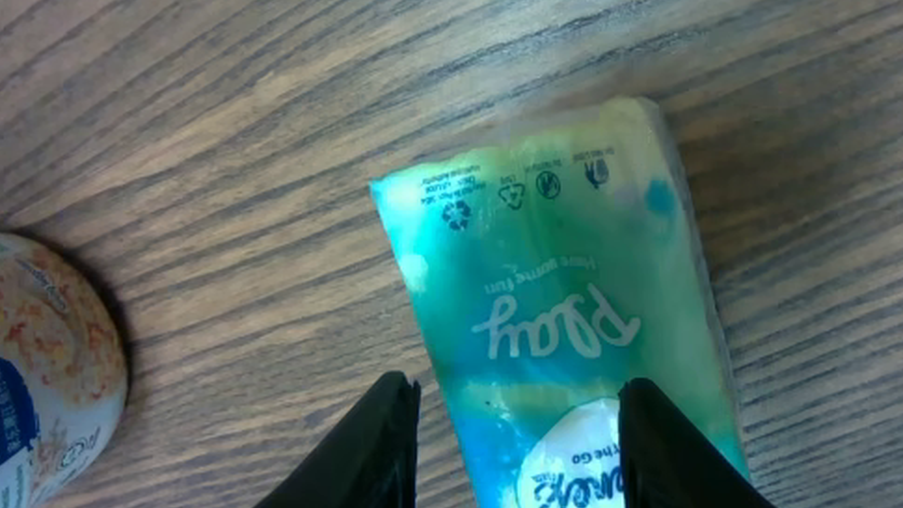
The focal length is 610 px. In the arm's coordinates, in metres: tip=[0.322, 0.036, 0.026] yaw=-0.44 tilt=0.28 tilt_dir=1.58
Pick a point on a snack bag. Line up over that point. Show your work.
Snack bag: pixel (542, 231)
Going straight down, the gripper lands at: (533, 406)
Error right in the picture ≈ 0.002 m
Error up in the picture ≈ 0.029 m
Picture right, in the arm's axes = (cos(yaw), sin(yaw)) = (cos(-0.44), sin(-0.44)) = (0.905, -0.426)
Picture up, in the arm's axes = (-sin(yaw), cos(yaw)) = (0.426, 0.905)
Move = error right · picture right + error up · picture up = 0.002 · (0.905, -0.426) + 0.029 · (0.426, 0.905) = (0.014, 0.025) m
Target = tip + move = (0.322, 0.036) + (0.014, 0.025) = (0.336, 0.061) m
Distance to move = √(0.014² + 0.025²) = 0.029 m
Lined up already (within 0.02 m)? 0.029 ≥ 0.02, so no
